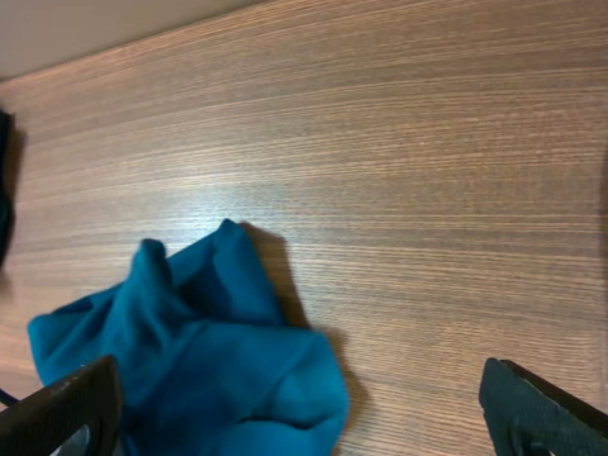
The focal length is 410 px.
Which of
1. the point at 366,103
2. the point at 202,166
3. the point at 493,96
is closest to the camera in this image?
the point at 493,96

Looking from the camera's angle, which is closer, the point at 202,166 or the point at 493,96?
the point at 493,96

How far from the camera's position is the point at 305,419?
0.991ft

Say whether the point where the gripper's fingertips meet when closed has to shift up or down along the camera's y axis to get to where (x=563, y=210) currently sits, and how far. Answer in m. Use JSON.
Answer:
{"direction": "up", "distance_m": 0.046}

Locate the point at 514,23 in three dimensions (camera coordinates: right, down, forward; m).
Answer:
(0.151, -0.146, 0.288)

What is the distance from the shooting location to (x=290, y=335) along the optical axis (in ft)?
1.020

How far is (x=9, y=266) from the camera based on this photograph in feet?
1.678

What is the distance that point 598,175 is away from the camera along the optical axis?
0.254 meters

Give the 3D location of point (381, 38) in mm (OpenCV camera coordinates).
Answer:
(63, -154, 331)

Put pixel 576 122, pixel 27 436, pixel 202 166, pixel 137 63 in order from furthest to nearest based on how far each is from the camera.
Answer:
pixel 137 63
pixel 202 166
pixel 576 122
pixel 27 436

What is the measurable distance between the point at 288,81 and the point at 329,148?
7.9 centimetres

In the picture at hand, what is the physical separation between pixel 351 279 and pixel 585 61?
0.712 ft

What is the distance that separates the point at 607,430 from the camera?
0.061m

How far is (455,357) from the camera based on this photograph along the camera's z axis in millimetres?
276

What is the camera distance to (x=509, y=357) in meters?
0.262

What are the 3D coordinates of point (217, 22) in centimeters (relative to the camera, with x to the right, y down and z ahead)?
(-8.8, -20.8, 41.3)

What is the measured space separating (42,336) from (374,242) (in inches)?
12.10

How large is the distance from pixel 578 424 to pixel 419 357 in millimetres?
234

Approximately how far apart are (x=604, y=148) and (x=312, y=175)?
0.204 metres

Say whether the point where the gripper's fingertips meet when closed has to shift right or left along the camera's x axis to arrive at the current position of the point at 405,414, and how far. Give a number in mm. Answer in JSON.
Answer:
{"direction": "right", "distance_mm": 70}

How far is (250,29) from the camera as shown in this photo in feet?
1.288

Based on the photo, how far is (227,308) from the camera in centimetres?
34.2

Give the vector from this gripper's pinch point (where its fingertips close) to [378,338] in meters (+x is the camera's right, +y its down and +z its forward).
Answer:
(0.053, 0.047, 0.205)

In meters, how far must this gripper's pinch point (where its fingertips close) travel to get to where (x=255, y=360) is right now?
0.231

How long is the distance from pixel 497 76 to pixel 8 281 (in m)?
0.577

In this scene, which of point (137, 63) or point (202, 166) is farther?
point (137, 63)
